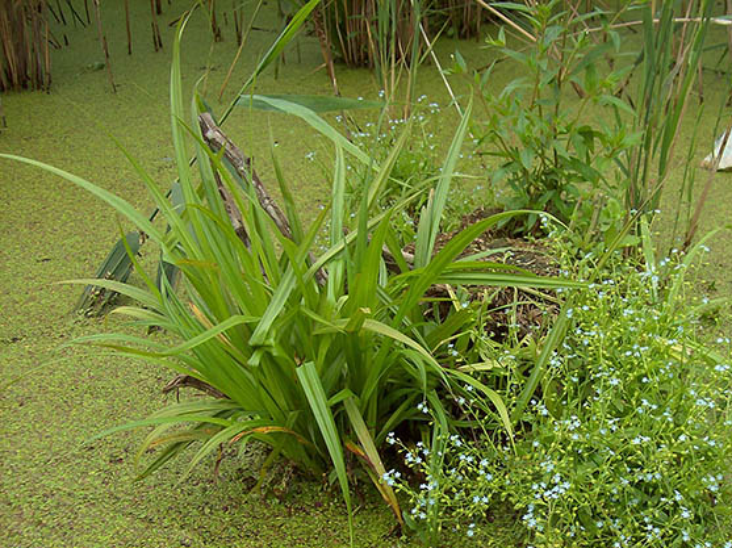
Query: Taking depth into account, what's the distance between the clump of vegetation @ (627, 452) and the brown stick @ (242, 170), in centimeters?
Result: 51.9
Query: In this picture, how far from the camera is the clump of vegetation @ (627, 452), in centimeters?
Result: 143.0
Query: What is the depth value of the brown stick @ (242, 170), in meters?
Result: 1.525
